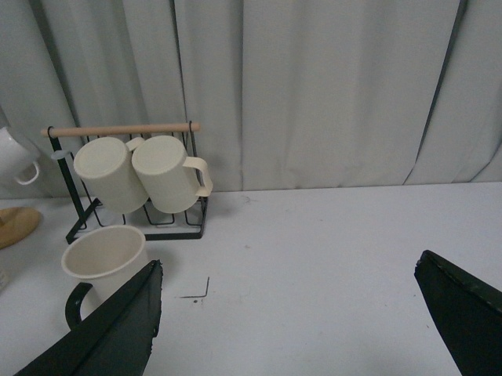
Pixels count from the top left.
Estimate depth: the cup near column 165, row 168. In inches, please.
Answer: 16.6
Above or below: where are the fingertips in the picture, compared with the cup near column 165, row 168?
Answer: below
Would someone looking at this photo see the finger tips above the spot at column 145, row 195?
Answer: no
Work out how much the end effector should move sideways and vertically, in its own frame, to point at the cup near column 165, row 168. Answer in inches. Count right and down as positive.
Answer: -4.9, 4.5
